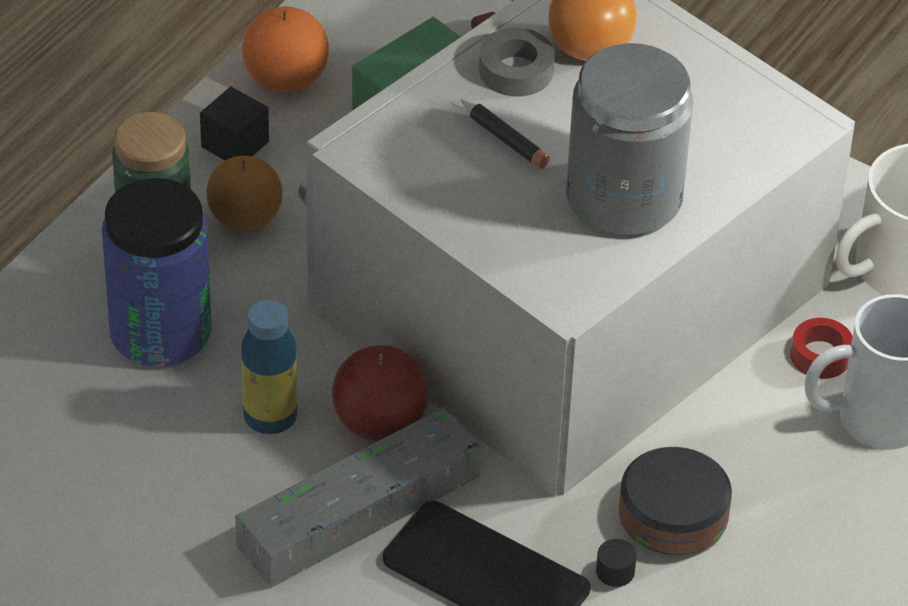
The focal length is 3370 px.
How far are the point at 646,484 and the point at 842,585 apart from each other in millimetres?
167

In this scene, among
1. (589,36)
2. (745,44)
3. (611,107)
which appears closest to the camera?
(611,107)

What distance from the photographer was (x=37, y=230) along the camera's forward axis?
3826mm

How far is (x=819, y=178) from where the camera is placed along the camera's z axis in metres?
2.63

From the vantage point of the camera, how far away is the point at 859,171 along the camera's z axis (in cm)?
285.3

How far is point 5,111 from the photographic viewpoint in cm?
395.6

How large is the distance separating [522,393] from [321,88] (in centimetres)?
46.2

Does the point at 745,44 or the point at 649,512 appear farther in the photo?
the point at 745,44

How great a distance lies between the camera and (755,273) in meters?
2.64

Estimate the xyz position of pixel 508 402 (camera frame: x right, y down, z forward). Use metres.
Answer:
(0.042, 0.076, 2.580)

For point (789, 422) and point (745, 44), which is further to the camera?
point (745, 44)

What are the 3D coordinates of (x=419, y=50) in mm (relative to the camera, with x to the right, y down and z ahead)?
(-29, -215, 2864)

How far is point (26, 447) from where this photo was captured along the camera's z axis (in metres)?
2.62

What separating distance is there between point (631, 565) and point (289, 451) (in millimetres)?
290

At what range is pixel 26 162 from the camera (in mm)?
3899

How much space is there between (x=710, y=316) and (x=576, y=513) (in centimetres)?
18.7

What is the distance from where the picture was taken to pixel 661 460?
2585 millimetres
